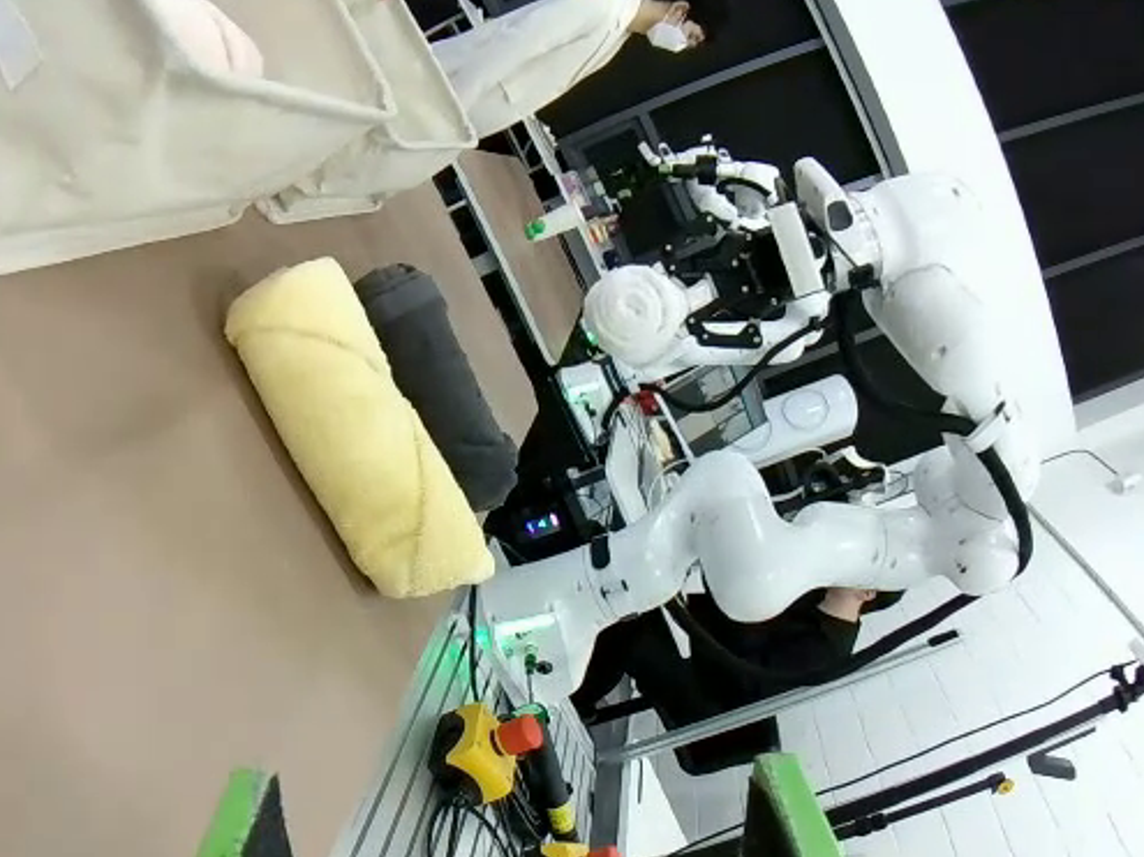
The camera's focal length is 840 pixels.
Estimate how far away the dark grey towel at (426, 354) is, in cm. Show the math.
Physical size ≈ 20.7 cm
Edge pixels: (385, 268), (498, 503)
Apparent size = sqrt((498 - 385)^2 + (503 - 268)^2) = 261 px
Depth = focal length * physical size / apparent size = 840 * 20.7 / 261 = 66.6 cm
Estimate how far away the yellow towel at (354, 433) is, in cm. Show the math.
Physical size ≈ 21.0 cm
Edge pixels: (271, 276), (438, 590)
Apparent size = sqrt((438 - 271)^2 + (590 - 276)^2) = 356 px
Depth = focal length * physical size / apparent size = 840 * 21.0 / 356 = 49.6 cm
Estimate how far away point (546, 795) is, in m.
0.966
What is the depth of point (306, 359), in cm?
45.6
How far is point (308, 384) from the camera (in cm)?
46.0
